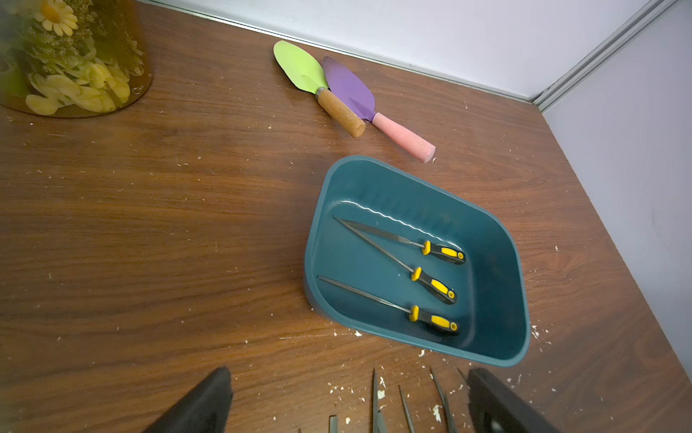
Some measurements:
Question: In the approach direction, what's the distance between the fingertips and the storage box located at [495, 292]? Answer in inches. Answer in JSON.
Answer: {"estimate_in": 6.8}

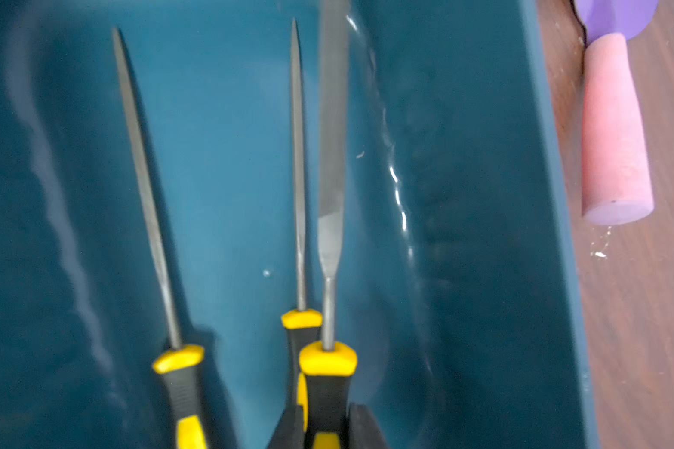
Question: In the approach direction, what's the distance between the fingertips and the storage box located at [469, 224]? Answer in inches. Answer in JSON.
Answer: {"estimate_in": 1.7}

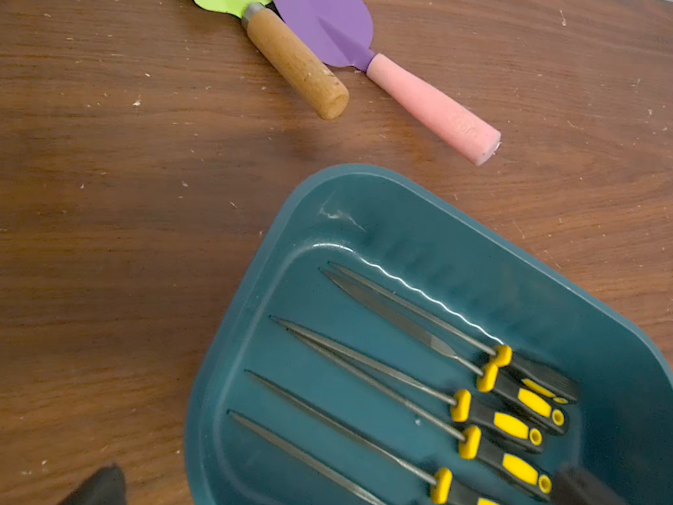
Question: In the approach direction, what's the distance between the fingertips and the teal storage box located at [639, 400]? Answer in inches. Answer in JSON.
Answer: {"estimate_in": 4.7}

